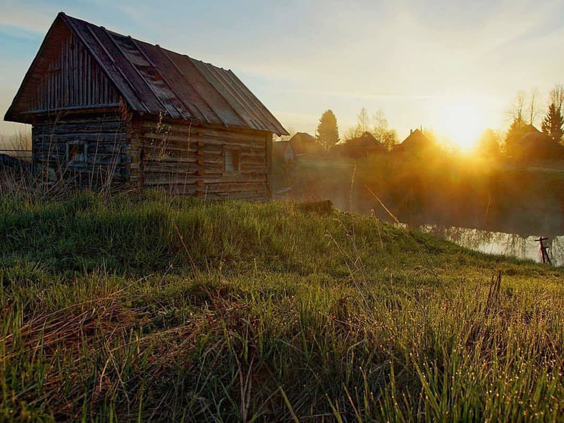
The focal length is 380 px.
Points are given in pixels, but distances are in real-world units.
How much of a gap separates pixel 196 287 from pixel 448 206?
24813mm

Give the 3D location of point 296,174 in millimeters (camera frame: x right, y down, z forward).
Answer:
(1366, -3366, 34624)

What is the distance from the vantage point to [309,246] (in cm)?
673

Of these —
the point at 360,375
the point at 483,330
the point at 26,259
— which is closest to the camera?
the point at 360,375

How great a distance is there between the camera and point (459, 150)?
34.5 m

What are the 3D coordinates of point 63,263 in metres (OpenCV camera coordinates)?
(-2.43, 0.58, 4.19)

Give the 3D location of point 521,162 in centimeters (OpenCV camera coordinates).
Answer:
(2211, -454, 3467)

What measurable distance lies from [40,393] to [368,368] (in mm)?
1526

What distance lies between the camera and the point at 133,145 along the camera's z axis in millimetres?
10268

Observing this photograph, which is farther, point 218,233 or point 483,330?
point 218,233

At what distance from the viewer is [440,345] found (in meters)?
2.01

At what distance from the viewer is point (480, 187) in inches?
996

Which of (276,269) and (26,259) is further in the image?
(276,269)

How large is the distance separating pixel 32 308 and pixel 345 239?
6.38 metres

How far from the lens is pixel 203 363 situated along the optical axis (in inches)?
74.4

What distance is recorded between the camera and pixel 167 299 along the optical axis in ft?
9.95

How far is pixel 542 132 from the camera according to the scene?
41.2 meters

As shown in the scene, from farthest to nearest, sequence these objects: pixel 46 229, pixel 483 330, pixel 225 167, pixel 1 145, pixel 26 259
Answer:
1. pixel 225 167
2. pixel 1 145
3. pixel 46 229
4. pixel 26 259
5. pixel 483 330

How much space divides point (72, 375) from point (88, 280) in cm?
165

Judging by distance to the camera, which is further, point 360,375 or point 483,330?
point 483,330

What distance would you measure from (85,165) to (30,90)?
3.96m

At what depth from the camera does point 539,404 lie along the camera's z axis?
151 centimetres

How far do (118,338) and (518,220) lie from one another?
25387 millimetres
